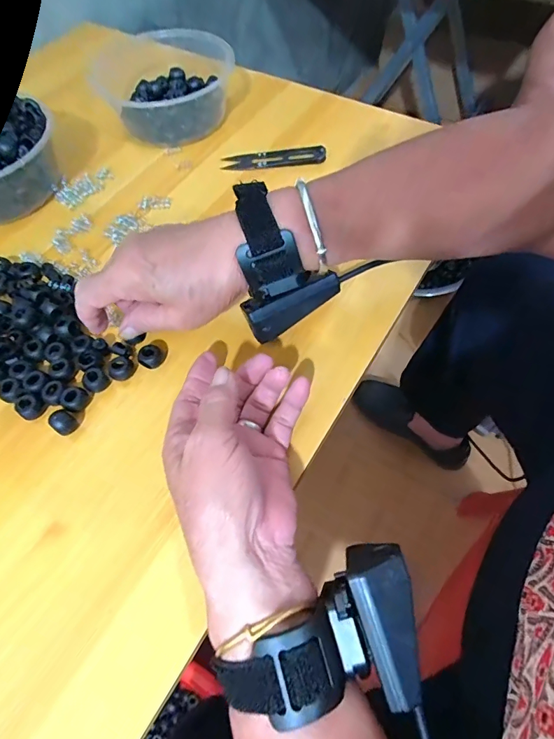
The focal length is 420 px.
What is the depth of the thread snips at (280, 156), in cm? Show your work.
Edge pixels: (222, 165), (326, 153)
Physical span ≈ 10.3 cm
Apparent span = √((326 − 222)² + (165 − 153)²) = 105 px
Distance from the camera = focal length × physical span ÷ apparent span = 420 × 10.3 ÷ 105 = 41.2 cm
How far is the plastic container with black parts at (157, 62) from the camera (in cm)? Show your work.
Edge pixels: (89, 72), (233, 71)
Physical span ≈ 15.3 cm
Apparent span = √((233 − 89)² + (72 − 71)²) = 144 px
Distance from the camera = focal length × physical span ÷ apparent span = 420 × 15.3 ÷ 144 = 44.6 cm
